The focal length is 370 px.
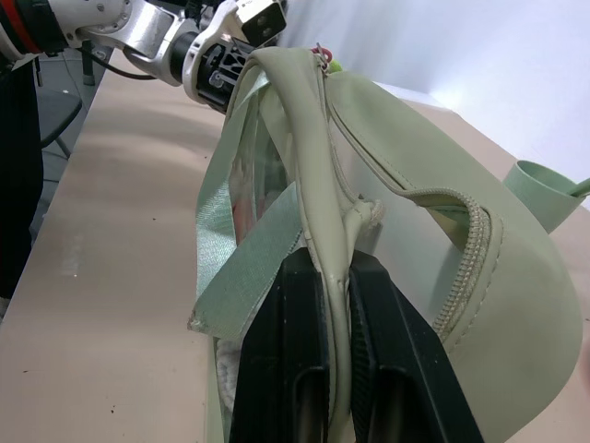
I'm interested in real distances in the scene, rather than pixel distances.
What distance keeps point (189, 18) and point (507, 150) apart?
65.2 cm

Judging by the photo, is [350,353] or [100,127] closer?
[350,353]

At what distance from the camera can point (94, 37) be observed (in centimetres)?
31.2

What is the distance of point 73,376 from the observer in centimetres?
18.9

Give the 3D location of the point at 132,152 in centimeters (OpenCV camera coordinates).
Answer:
(-15.8, -7.0, 36.5)

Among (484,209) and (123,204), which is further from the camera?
(123,204)

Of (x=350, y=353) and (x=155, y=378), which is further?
(x=155, y=378)

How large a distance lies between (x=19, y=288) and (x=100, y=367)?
0.077 metres

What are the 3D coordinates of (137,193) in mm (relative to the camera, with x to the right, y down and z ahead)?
(-133, -25, 320)

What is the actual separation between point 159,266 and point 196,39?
0.196 meters

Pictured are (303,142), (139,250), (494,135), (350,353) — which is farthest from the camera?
(494,135)

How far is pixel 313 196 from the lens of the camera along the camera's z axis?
0.094m

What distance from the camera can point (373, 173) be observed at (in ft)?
0.443

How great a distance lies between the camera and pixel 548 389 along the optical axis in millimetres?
93

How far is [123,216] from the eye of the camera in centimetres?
29.3

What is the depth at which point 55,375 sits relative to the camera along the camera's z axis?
187 millimetres

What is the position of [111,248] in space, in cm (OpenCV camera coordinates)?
(-12.9, 1.9, 26.3)

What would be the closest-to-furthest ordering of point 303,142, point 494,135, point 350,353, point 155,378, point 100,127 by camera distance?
1. point 350,353
2. point 303,142
3. point 155,378
4. point 100,127
5. point 494,135

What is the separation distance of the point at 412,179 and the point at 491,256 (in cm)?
4.7

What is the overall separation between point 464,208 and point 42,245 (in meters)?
0.266

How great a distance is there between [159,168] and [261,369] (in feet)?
1.079

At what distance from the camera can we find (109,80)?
48.9cm

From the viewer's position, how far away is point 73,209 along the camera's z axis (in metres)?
0.284
